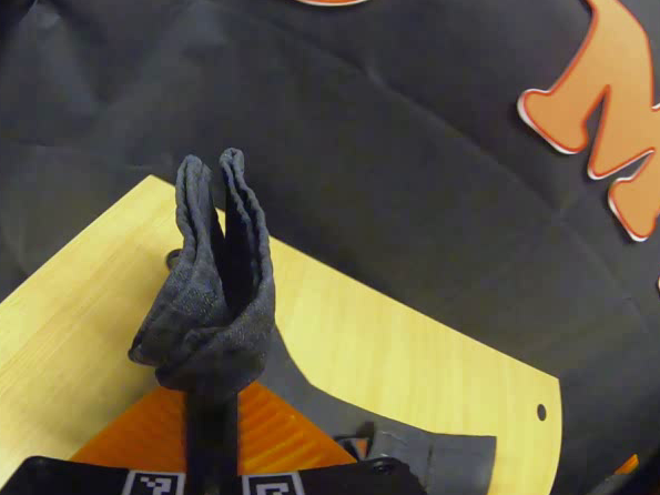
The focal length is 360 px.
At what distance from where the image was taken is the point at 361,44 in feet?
1.238

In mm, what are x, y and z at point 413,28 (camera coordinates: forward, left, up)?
(355, -129, 292)

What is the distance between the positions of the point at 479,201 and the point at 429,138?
0.129 metres

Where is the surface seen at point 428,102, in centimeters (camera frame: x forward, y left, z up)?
(41.5, -14.1, 20.2)

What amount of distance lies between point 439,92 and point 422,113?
41 millimetres

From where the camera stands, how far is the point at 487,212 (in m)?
0.498

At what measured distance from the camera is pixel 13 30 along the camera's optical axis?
0.261 meters

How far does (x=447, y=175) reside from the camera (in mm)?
474

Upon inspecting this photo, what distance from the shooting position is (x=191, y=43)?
38.5 cm

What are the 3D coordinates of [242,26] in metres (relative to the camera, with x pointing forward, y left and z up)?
(0.366, 0.088, 0.323)

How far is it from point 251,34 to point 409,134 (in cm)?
25.4

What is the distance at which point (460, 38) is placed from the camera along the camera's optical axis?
0.352 m

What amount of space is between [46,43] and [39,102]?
0.120 m

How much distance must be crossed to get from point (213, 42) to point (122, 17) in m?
0.162

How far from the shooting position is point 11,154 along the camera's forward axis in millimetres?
402

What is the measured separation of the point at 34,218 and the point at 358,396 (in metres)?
0.664

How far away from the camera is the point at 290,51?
390 millimetres

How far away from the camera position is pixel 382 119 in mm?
439
